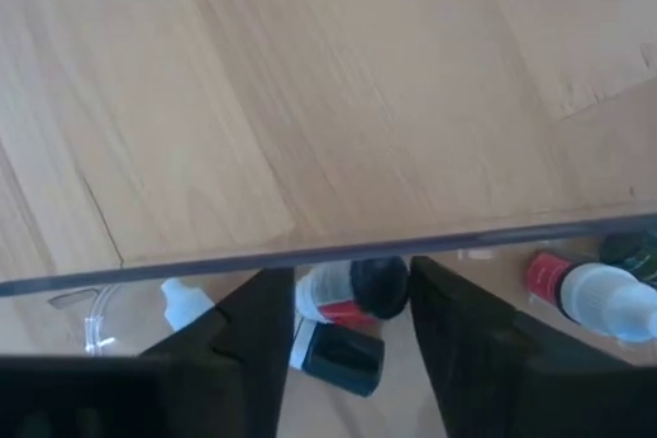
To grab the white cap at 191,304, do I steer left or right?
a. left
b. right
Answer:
a
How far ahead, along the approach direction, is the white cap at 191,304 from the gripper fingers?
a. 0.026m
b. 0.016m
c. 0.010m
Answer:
a
